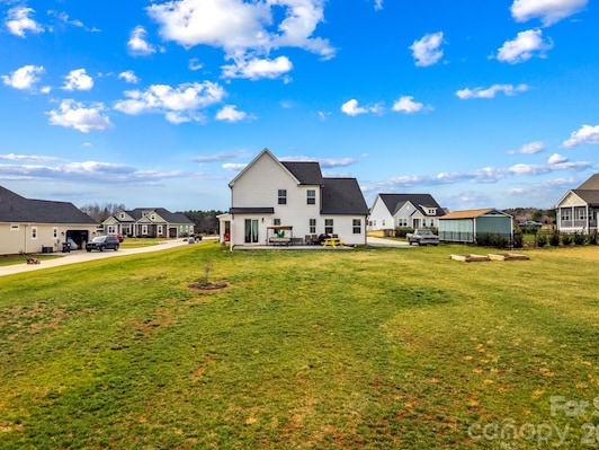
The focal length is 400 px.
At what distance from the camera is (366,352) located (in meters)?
9.24

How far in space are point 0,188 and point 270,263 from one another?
3740cm

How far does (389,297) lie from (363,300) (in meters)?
1.02

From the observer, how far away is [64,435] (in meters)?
6.48

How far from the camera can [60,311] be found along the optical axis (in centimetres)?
1312

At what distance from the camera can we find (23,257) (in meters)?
38.3

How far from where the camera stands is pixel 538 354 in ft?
28.6

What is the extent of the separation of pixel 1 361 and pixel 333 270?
1331cm

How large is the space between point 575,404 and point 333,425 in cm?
422

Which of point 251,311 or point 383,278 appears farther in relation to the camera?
point 383,278

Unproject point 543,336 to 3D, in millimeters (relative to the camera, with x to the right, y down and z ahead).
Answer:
(5946, 2720, 9659)

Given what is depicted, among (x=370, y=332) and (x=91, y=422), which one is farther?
(x=370, y=332)

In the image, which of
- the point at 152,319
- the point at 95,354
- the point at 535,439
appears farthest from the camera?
the point at 152,319

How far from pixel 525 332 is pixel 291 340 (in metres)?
5.91

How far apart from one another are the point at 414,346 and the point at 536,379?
257 centimetres

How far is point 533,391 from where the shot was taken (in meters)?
7.26

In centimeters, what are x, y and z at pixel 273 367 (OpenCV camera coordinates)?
(-56, 304, 859)

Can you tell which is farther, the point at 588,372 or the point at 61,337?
the point at 61,337

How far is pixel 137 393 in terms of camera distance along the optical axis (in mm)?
7710

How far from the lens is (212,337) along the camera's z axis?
33.8ft

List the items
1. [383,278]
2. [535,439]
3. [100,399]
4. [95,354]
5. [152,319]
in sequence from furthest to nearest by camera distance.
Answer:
[383,278] > [152,319] > [95,354] > [100,399] > [535,439]

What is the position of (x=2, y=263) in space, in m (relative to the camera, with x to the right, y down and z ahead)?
(-24.29, 3.14, 33.20)

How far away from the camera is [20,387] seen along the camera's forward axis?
812cm
